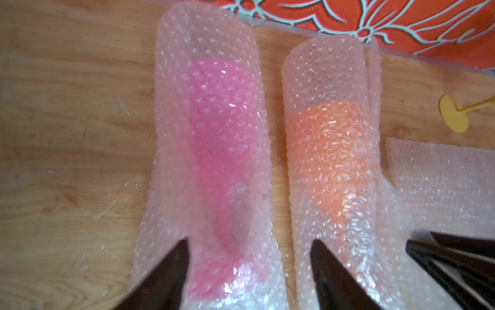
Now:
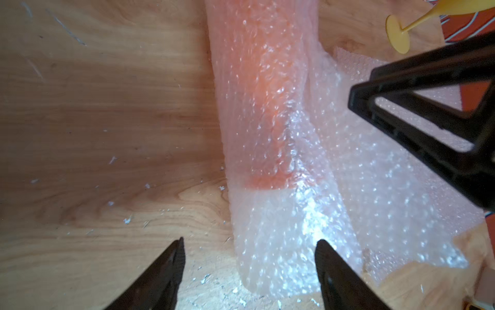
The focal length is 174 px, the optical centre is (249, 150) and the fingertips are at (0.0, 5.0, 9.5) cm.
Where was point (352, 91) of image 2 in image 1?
[408, 243]
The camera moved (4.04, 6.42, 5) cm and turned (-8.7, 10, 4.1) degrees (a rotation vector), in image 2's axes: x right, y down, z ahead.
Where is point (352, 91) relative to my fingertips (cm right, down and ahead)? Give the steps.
Match in image 1: (408, 243)
Lens distortion: small, but non-square pixels can throw off triangulation
Depth ~ 11.3 cm
Right of the camera ~ 6.7 cm
Down from the camera ~ -3.6 cm
From the fingertips = (right, down, depth) - fingertips = (6.7, -3.6, 11.3) - (0.0, 5.0, 9.5) = (6.7, -8.6, 1.8) cm
Is that point where the fingertips would close? no
